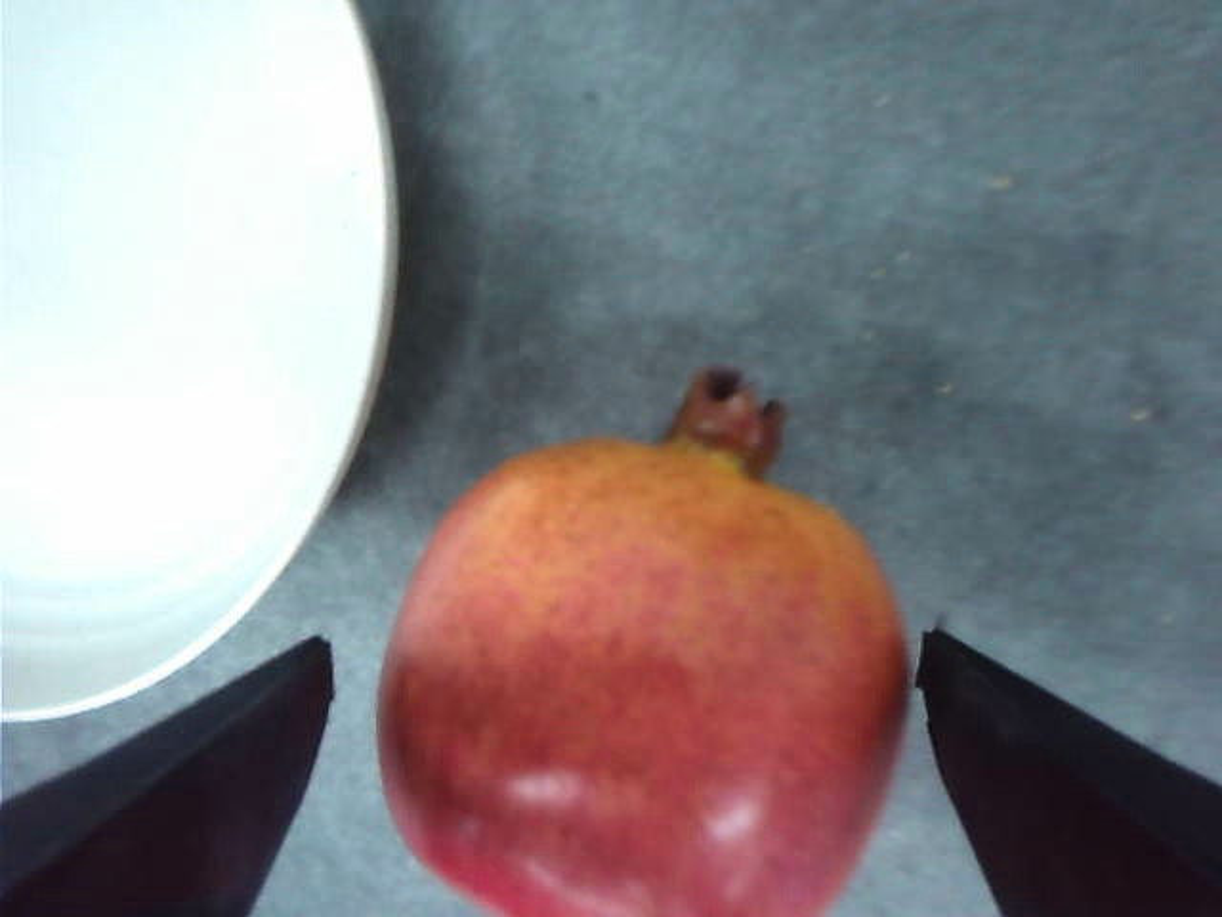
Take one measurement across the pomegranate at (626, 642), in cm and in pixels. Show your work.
Physical span ≈ 6.6 cm
Opposite edges: (390, 642), (905, 642)
Apparent span = 905 − 390 = 515 px
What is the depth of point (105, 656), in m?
0.178
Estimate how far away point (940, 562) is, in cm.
15.5
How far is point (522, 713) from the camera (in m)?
0.095
